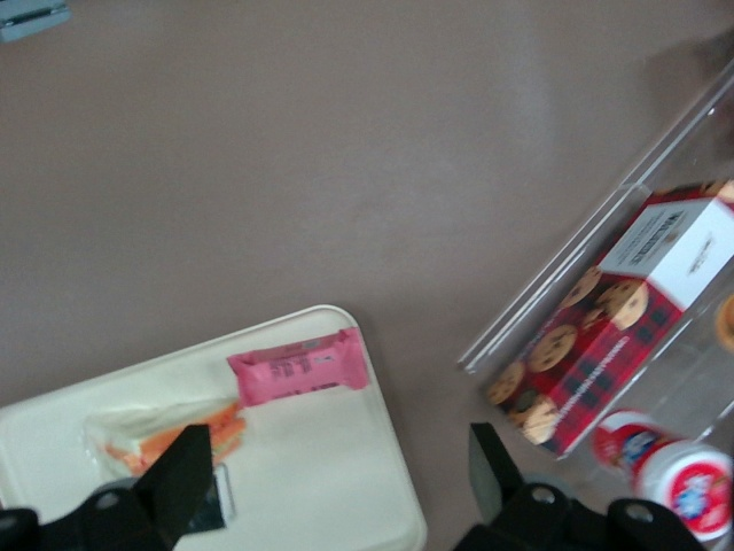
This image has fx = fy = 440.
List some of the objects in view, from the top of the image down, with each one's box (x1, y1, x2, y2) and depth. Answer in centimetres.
1. clear plastic bin: [459, 63, 734, 512], 42.2 cm
2. red cookie box: [487, 180, 734, 457], 32.2 cm
3. white tray: [0, 305, 427, 551], 43.7 cm
4. pink snack package: [227, 327, 368, 406], 39.7 cm
5. wrapped sandwich: [85, 398, 245, 476], 40.6 cm
6. red bottle white cap: [593, 410, 732, 541], 26.5 cm

